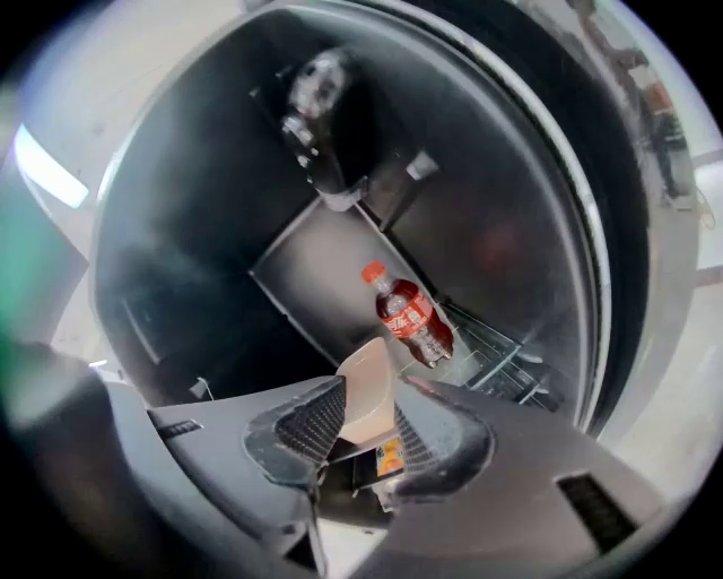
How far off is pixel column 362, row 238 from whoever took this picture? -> 366mm
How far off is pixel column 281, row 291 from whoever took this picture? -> 390mm
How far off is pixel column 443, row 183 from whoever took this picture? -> 103mm
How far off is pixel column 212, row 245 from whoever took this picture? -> 223mm
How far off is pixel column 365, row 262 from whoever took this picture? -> 375mm
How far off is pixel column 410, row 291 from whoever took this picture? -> 206mm
